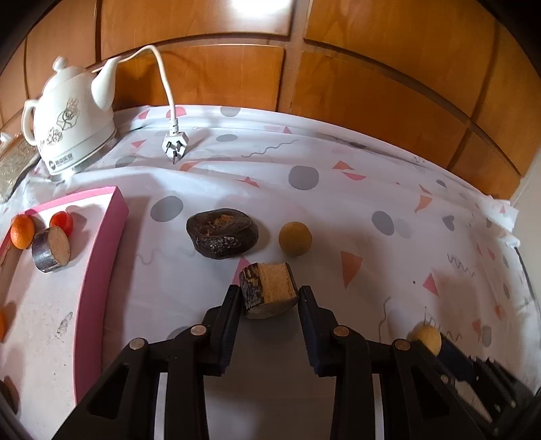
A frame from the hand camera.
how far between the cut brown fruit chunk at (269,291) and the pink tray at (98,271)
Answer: 4.3 in.
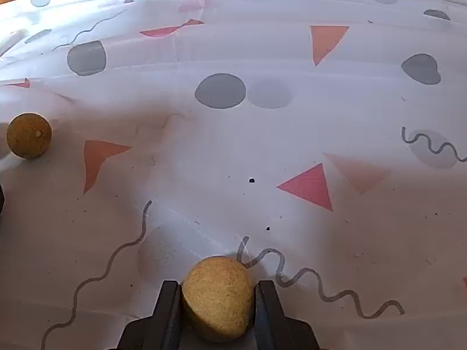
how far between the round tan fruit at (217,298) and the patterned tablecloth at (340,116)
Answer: 5.1 in.
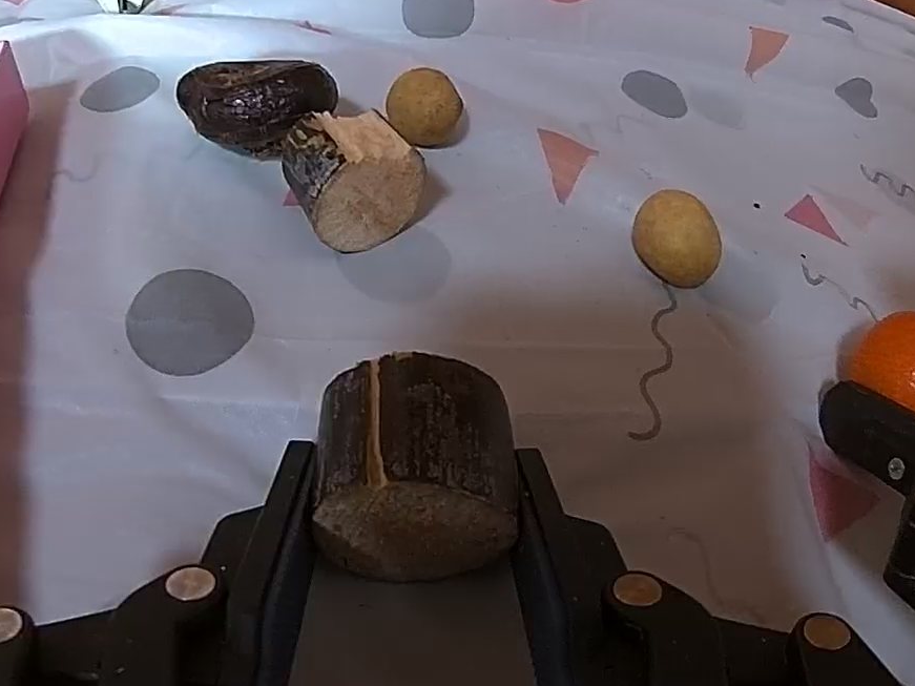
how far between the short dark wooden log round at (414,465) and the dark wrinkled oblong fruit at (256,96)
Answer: 4.9 in.
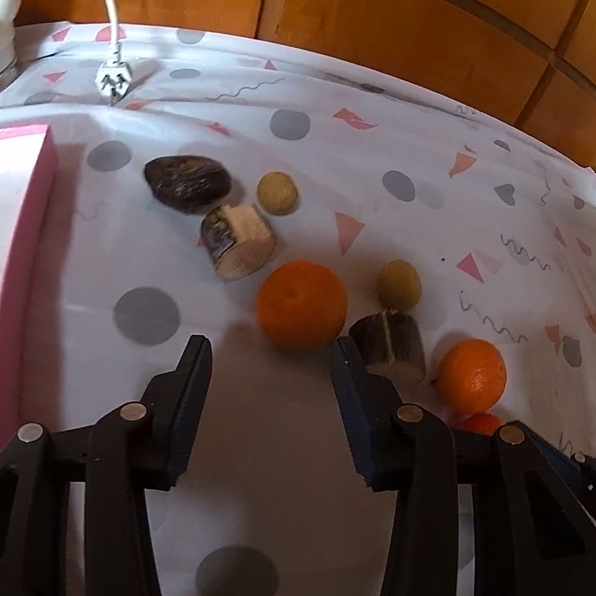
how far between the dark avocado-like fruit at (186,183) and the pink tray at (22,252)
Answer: 3.6 in.
